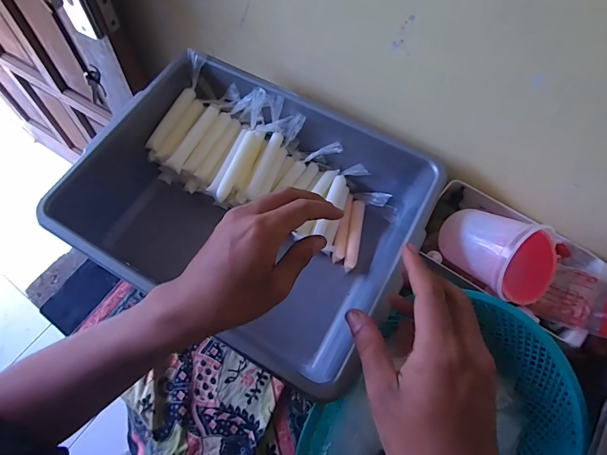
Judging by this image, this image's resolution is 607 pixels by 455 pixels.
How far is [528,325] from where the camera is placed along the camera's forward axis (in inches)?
16.11

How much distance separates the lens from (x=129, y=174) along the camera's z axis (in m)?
0.494

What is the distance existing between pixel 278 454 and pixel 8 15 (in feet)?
2.855

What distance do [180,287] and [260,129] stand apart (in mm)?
292

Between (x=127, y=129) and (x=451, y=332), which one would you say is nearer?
(x=451, y=332)

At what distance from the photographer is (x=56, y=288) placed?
1.561 ft

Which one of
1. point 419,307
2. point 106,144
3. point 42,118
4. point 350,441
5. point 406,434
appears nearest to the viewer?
point 406,434

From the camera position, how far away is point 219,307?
0.897 ft

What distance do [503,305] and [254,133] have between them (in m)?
0.357

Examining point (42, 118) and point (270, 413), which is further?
point (42, 118)

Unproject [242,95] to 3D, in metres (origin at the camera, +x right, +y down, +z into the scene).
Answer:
(-0.084, -0.179, 0.508)

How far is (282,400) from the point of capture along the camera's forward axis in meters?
0.447

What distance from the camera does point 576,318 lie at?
0.419 m

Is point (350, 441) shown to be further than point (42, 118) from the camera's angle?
No

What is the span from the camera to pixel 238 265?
0.272m

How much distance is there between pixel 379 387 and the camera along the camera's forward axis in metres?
0.262

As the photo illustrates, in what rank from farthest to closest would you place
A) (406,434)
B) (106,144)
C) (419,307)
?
(106,144) > (419,307) > (406,434)

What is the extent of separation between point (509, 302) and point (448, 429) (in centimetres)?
23.1

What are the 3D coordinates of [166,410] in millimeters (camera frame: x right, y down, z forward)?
(-161, 214, 429)

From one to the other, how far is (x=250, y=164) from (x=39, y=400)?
346 mm

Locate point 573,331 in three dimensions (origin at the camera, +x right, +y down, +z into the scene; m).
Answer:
(0.274, 0.107, 0.415)

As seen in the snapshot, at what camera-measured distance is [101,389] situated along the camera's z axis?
304mm

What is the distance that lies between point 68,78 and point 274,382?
74.8cm
